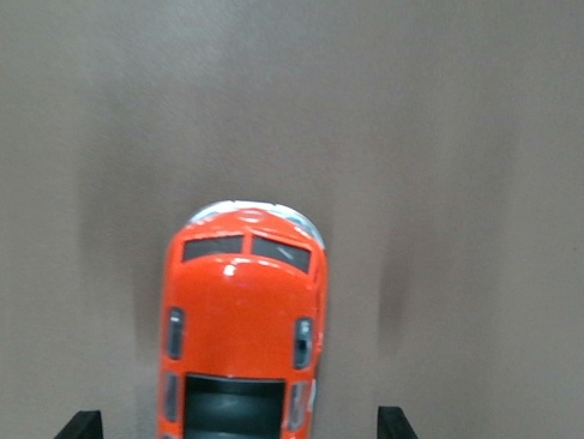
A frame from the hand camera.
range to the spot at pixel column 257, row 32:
16 centimeters
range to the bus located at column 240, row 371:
12 centimeters
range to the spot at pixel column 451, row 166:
17 centimeters
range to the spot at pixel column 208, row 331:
12 centimeters
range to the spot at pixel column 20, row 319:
16 centimeters
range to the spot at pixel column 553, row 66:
17 centimeters
